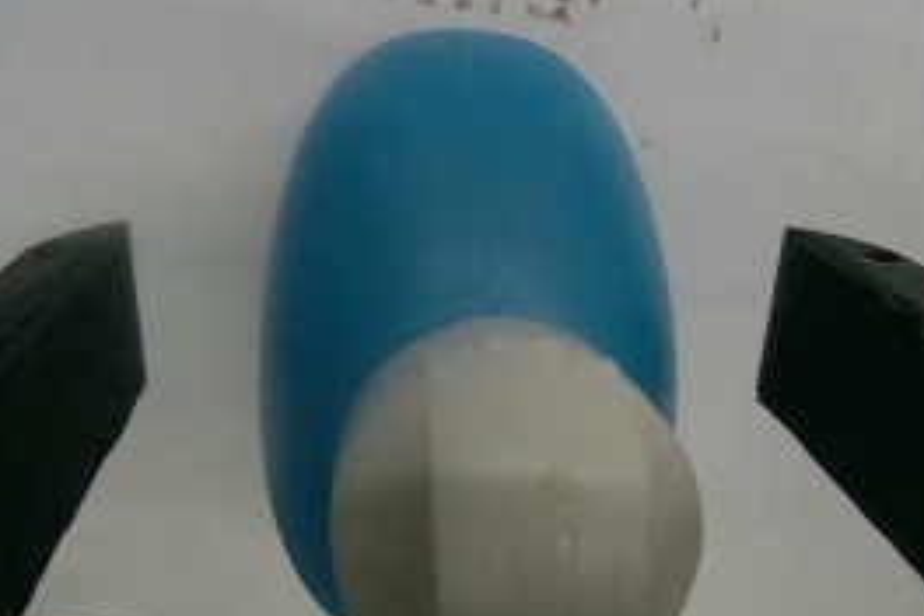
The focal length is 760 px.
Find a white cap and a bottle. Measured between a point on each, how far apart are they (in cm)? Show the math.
White cap: pixel (519, 481), depth ≈ 5.9 cm
Bottle: pixel (470, 299), depth ≈ 7.8 cm
Offset across the image ≈ 1.2 cm
Depth offset = 7.8 - 5.9 = 1.9 cm
Straight-line distance = √(offset across the image² + depth offset²) = √(1.2² + 1.9²) = 2.2 cm
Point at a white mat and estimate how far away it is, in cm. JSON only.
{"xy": [859, 54], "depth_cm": 25.2}
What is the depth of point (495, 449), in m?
0.061
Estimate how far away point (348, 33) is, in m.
0.245
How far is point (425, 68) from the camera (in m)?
0.098
